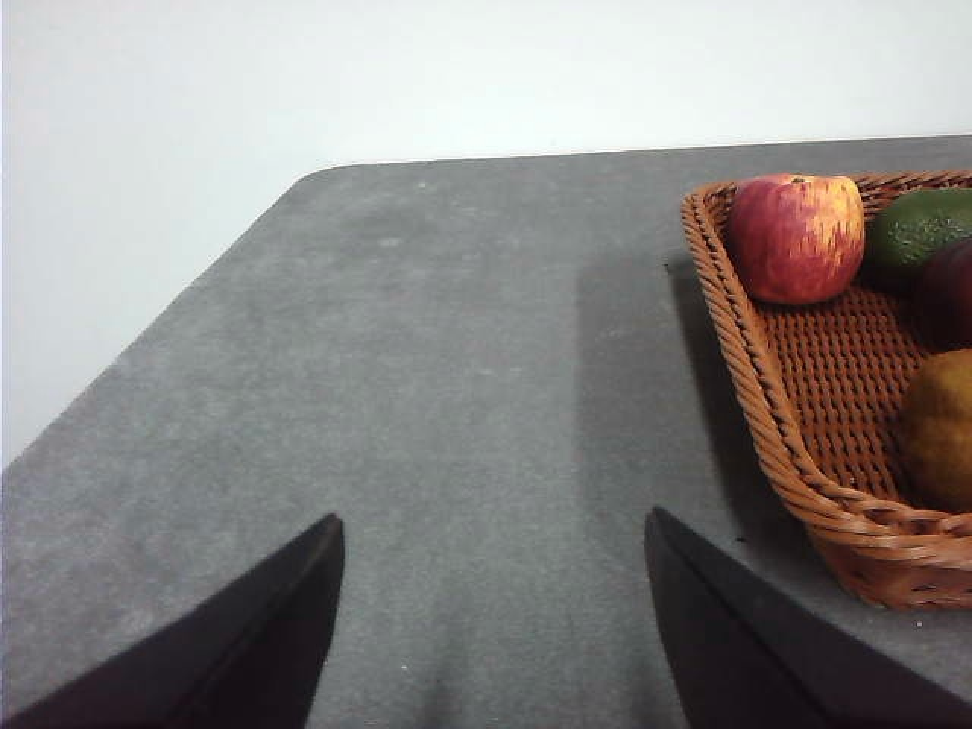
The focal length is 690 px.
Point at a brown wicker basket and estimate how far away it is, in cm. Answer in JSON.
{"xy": [776, 439], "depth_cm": 22.2}
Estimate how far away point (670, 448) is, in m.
0.31
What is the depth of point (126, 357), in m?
0.42
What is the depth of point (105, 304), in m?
0.82
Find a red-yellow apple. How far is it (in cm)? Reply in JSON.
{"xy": [796, 237], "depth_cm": 35.4}
